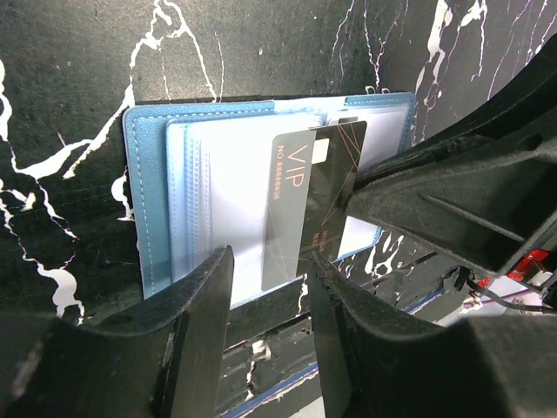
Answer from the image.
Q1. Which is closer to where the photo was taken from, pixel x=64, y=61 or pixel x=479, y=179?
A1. Pixel x=64, y=61.

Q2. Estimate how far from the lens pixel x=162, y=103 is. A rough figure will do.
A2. Approx. 117 millimeters.

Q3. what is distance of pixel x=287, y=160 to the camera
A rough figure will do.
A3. Approx. 147 millimeters.

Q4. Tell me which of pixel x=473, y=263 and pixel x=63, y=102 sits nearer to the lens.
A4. Pixel x=63, y=102.

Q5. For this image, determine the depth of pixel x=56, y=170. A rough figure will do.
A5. Approx. 107 millimeters.

